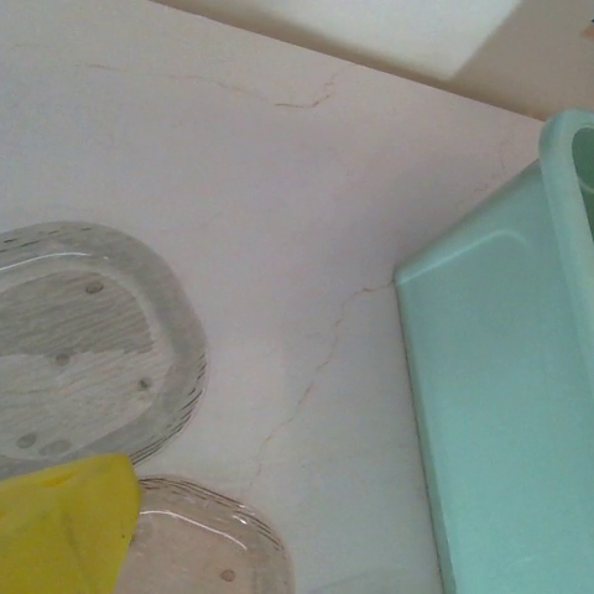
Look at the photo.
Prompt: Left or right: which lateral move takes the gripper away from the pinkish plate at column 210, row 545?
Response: Right.

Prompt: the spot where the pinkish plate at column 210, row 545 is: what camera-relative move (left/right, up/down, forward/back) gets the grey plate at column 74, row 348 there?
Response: Right: 0.08 meters; down: 0.12 meters; forward: 0.01 meters.

